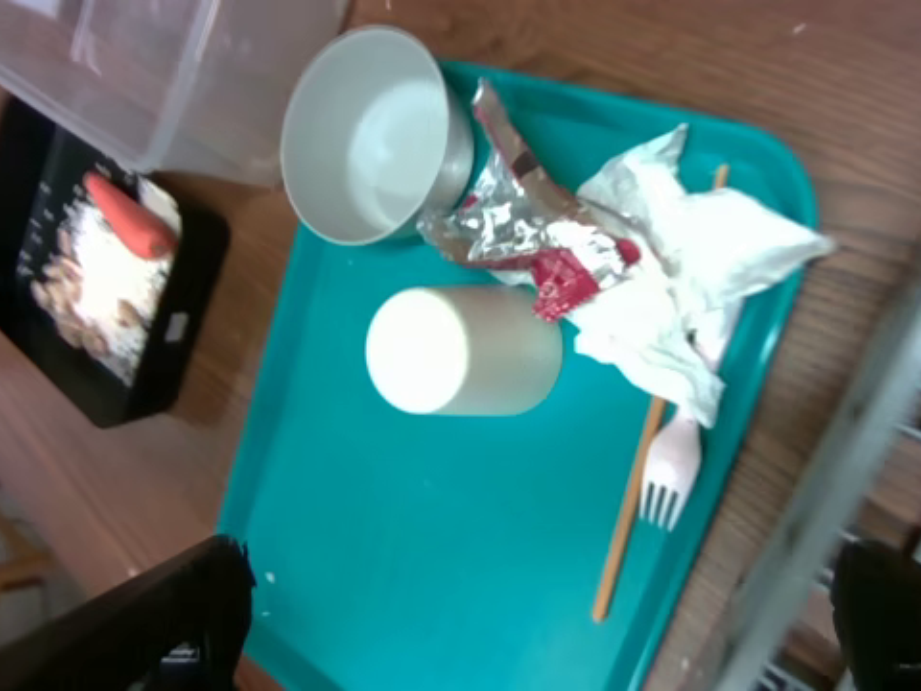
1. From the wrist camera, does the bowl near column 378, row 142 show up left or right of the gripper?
left
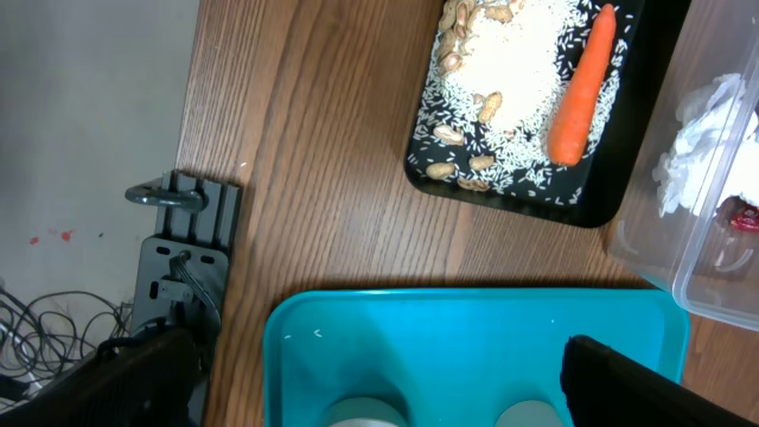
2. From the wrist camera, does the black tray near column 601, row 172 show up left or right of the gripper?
right
